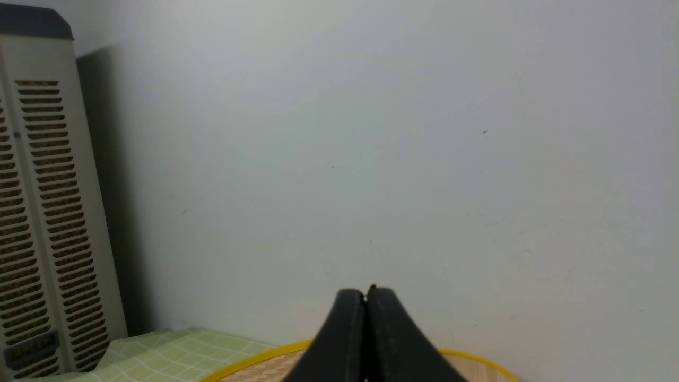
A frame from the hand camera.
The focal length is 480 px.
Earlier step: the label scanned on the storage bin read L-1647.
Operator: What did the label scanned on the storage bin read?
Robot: The label on the storage bin read L-1647.
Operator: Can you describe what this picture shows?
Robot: A dark gripper points at a round, yellow-rimmed wooden-looking surface in front of a plain pale wall, with a tall beige slatted unit on the left and a pale green surface beside it.
Operator: From the camera, how far is the spot at pixel <186, 110>? A rough figure will do.
Robot: 1014 millimeters.
Operator: How far off is the beige slatted appliance @ <36, 212> from whoever took this picture? A rough figure will do.
Robot: 999 millimeters.
Operator: camera to the spot at pixel <476, 328> distance pls
A rough figure will do.
Robot: 720 millimeters.
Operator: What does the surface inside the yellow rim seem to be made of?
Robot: Wood, by the look of it
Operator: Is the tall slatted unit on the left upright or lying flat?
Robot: Upright
Operator: What's the range from the camera to the spot at pixel <217, 174>? A rough figure will do.
Robot: 995 millimeters.
